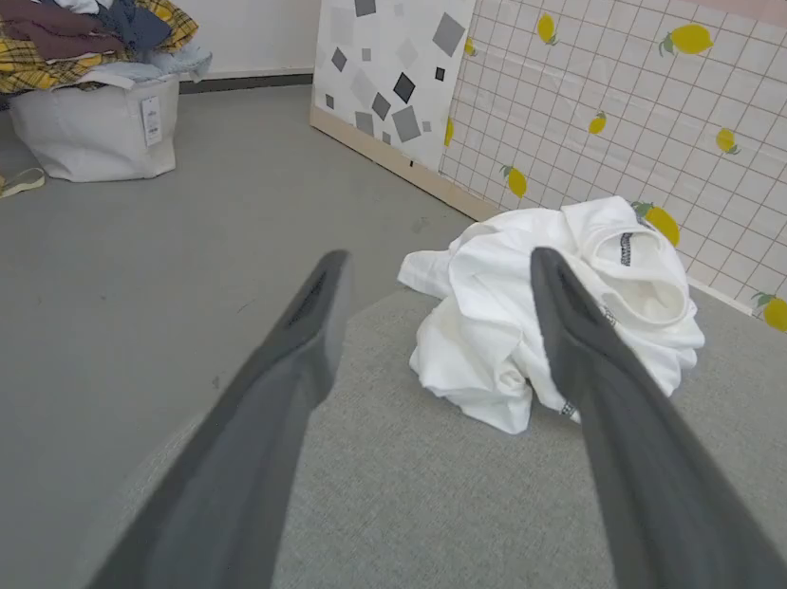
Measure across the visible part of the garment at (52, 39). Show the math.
True span: about 10.2 cm
Opposite edges: (46, 58), (64, 8)
Apparent span = sqrt((64 - 46)^2 + (58 - 8)^2) = 53 px
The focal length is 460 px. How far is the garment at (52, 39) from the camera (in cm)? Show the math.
Depth = focal length * true span / apparent span = 460 * 10.2 / 53 = 88.5 cm
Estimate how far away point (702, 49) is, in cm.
81.2
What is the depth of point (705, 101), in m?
0.83
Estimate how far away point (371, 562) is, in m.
0.21
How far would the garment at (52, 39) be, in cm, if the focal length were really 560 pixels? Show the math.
Depth = focal length * true span / apparent span = 560 * 10.2 / 53 = 107.8 cm
